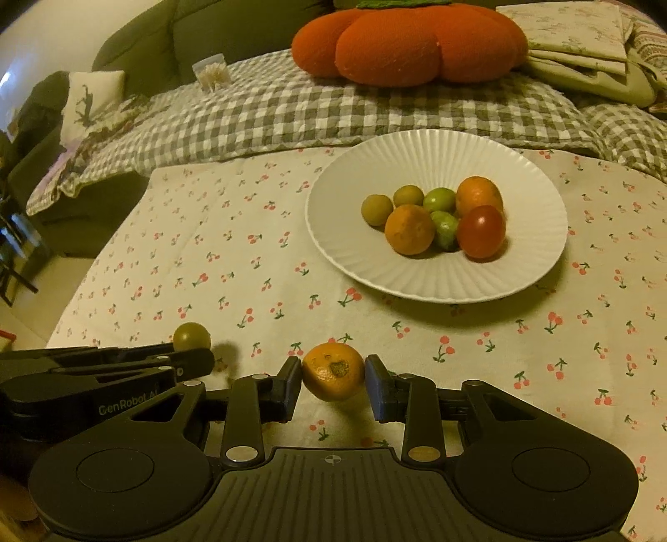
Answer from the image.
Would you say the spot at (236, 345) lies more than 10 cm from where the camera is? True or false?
True

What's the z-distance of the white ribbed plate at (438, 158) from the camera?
11.2 in

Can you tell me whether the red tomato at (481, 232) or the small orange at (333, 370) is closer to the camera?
The small orange

